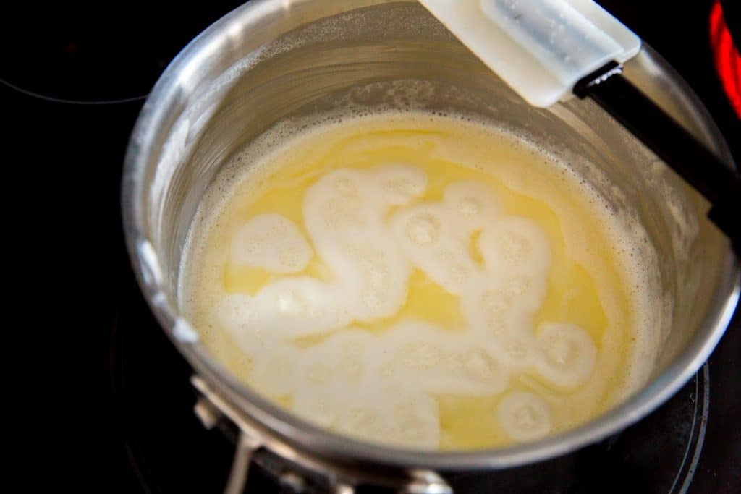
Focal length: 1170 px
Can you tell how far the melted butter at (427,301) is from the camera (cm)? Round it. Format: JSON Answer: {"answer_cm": 40}
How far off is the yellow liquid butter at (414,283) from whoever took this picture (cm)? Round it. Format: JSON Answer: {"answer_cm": 41}
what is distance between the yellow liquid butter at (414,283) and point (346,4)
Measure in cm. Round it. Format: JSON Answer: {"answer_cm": 10}
